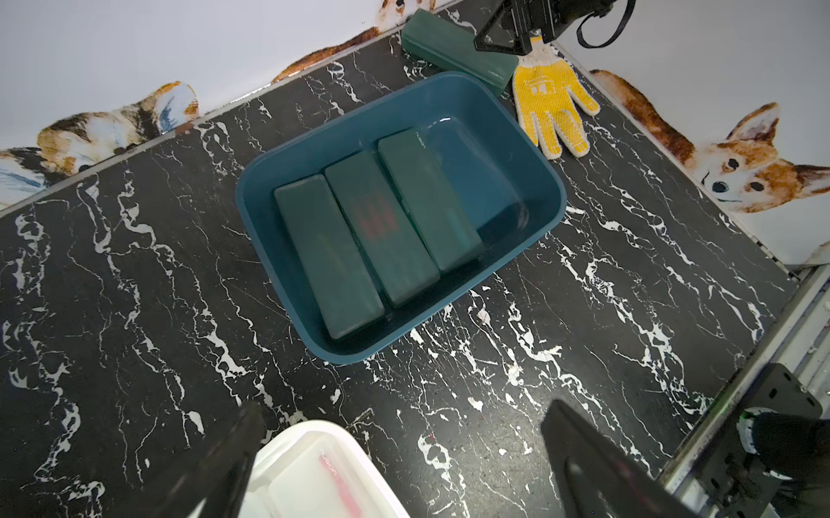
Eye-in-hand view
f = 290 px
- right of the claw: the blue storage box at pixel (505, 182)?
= yes
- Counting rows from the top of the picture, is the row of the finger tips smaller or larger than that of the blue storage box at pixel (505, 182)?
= larger
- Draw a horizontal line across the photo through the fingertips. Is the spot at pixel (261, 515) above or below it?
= below
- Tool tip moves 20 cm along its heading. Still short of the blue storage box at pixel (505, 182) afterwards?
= yes
